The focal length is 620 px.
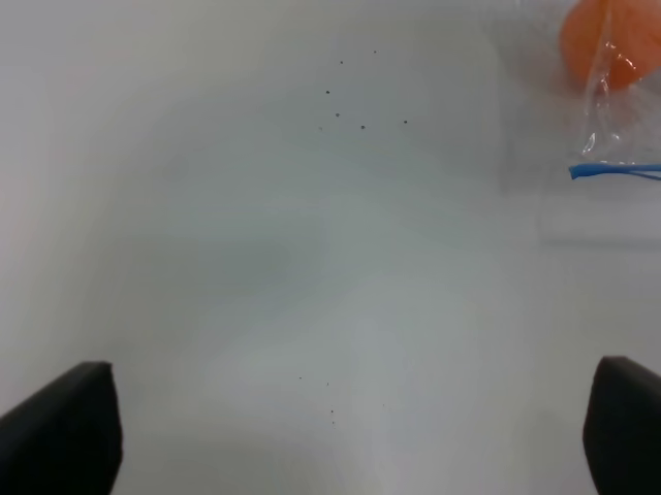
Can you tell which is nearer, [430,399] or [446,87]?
[430,399]

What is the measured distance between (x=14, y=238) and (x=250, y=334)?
17.8cm

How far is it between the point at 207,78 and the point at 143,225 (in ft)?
0.485

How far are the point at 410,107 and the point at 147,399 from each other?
1.335 ft

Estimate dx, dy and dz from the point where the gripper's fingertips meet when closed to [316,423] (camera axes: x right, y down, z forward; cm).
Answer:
(-1.4, 6.4, 22.1)

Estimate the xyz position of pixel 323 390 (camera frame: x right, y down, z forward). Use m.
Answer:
(-0.007, 0.079, 0.356)

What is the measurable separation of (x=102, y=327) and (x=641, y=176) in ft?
1.236

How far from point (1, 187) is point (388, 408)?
0.312m

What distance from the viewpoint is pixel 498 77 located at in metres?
0.505

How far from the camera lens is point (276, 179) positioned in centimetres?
44.8

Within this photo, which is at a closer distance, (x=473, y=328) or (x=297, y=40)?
(x=473, y=328)

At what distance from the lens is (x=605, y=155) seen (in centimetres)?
45.8

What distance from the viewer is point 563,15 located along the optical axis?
55.2 centimetres

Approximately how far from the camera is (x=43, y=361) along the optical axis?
372 millimetres

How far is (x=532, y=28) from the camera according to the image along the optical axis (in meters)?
0.542

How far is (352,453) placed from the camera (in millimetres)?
334

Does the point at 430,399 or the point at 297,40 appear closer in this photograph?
the point at 430,399

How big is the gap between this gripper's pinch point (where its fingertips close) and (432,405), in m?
0.238

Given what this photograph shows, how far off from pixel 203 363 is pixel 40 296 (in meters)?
0.118

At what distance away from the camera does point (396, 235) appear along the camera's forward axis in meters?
0.419

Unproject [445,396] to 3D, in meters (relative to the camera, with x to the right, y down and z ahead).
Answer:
(0.061, 0.082, 0.352)

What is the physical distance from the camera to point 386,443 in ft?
1.105

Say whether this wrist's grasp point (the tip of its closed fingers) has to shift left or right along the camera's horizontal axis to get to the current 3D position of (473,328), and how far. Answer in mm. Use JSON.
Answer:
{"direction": "right", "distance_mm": 79}

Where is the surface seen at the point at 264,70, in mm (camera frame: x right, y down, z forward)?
(-58, -147, 512)

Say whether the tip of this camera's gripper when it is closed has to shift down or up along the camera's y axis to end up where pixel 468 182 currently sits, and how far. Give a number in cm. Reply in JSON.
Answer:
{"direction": "up", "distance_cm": 7.9}
